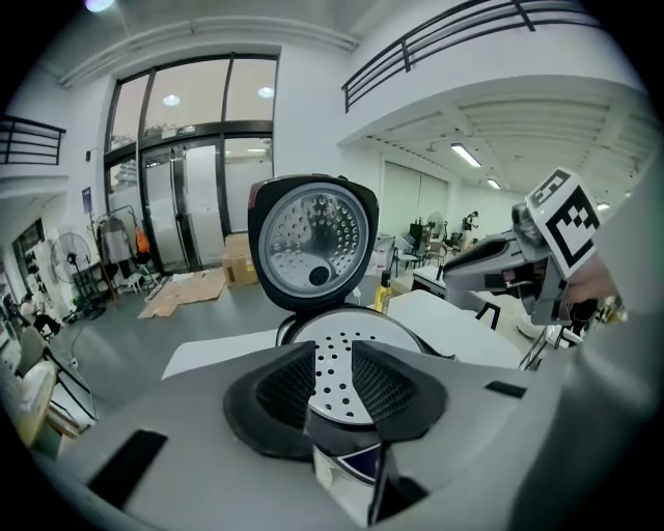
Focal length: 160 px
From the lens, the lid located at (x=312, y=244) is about 29.4 centimetres away.
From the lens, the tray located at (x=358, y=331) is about 32.4 centimetres away.
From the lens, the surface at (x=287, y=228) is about 25.6 centimetres away.
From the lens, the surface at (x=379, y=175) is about 315.1 centimetres away.
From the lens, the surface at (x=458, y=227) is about 460.4 centimetres away.
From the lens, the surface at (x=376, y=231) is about 34.0 centimetres away.
